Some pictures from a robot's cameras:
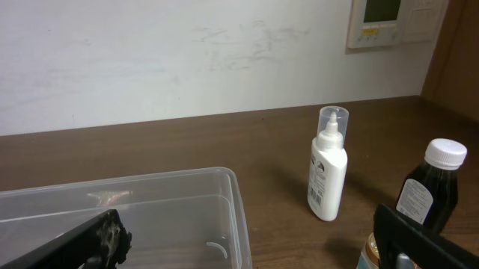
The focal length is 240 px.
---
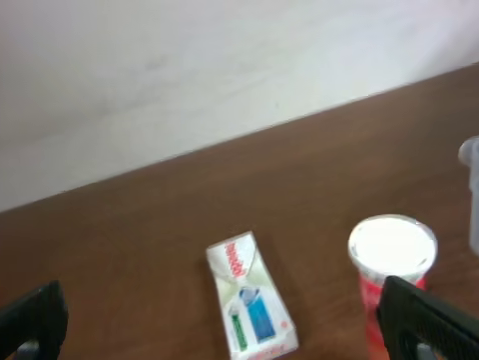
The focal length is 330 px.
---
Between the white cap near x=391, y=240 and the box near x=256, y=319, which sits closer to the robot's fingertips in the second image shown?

the white cap

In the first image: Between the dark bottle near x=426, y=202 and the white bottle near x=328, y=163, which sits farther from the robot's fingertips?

the dark bottle

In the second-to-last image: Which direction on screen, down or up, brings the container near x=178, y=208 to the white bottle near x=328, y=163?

up

